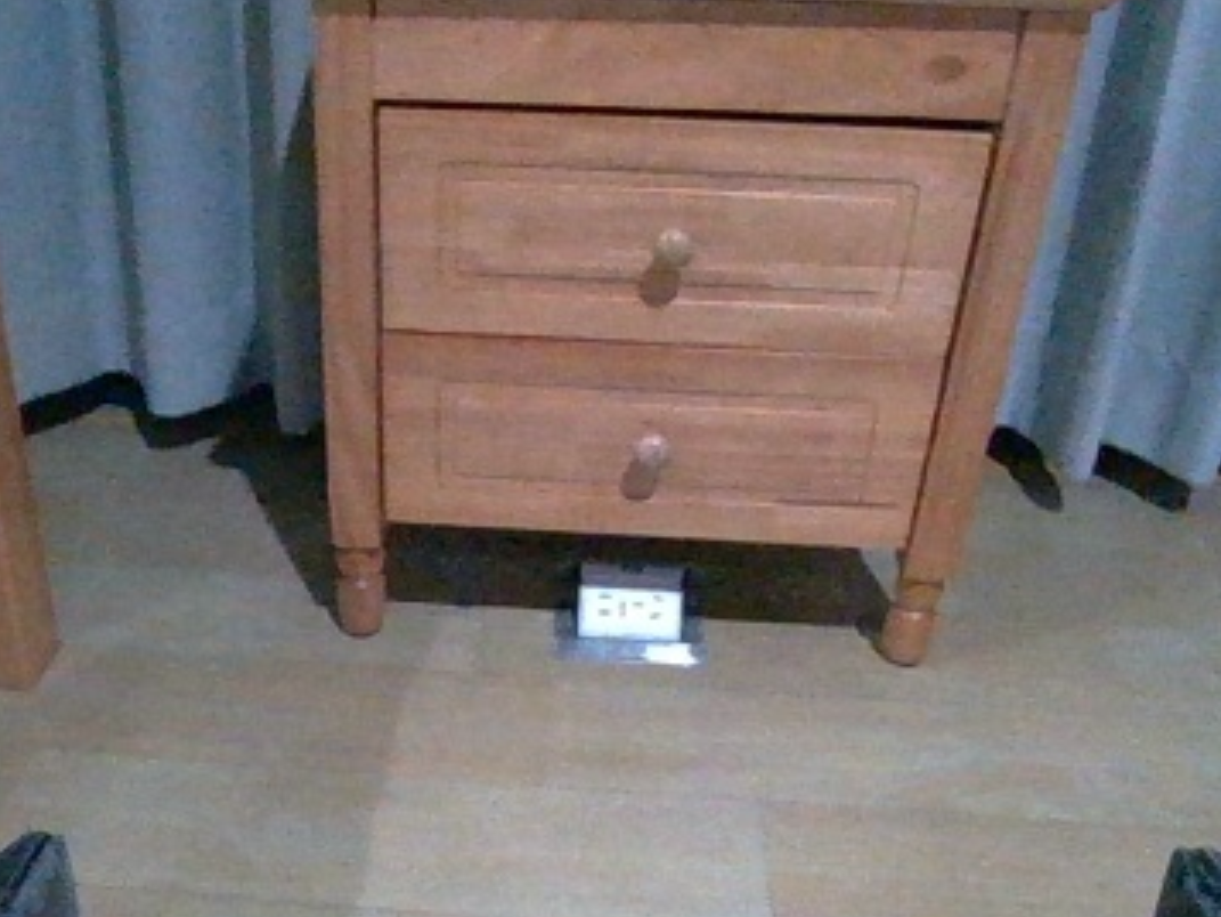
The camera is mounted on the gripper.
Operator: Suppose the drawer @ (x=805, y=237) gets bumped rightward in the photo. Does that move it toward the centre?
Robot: no
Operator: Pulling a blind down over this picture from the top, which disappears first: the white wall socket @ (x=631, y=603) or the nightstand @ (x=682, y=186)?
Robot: the nightstand
